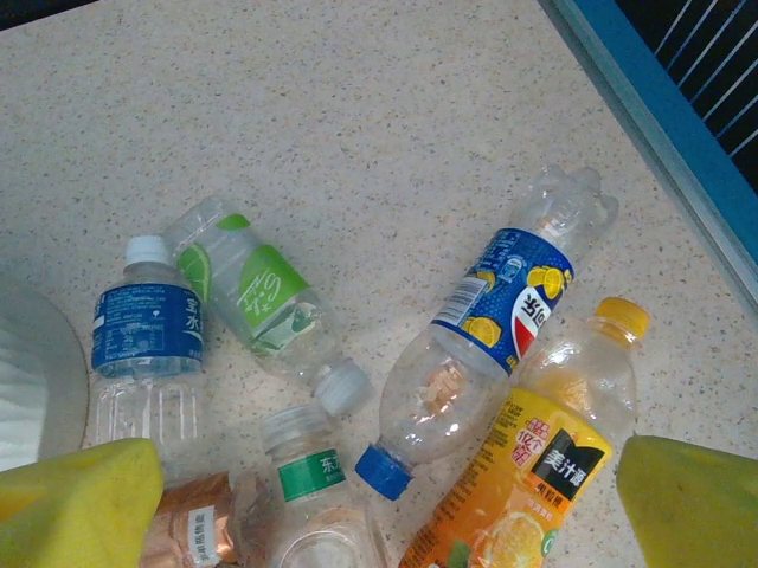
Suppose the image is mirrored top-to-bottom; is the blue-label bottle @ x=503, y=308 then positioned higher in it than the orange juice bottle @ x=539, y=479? no
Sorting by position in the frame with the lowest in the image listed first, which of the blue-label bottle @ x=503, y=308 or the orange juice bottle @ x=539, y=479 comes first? the orange juice bottle
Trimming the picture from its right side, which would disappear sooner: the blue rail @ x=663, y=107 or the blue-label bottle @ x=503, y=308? the blue rail
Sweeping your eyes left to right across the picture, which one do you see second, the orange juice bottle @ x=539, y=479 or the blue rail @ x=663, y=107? the blue rail
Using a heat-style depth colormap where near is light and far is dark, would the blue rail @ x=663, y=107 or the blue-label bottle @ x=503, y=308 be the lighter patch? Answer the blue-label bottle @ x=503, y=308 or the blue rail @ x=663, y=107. the blue-label bottle
